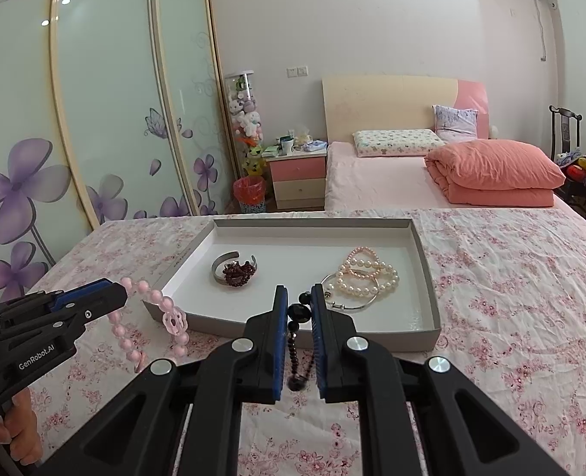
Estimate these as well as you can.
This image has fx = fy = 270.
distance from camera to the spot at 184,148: 1.6 m.
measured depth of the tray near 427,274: 0.3 m.
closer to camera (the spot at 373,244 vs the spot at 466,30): The spot at 373,244.
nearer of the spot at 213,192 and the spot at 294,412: The spot at 294,412.
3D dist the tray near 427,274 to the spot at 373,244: 0.1 m.
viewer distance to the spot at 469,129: 1.7 m.
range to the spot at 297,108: 2.1 m.
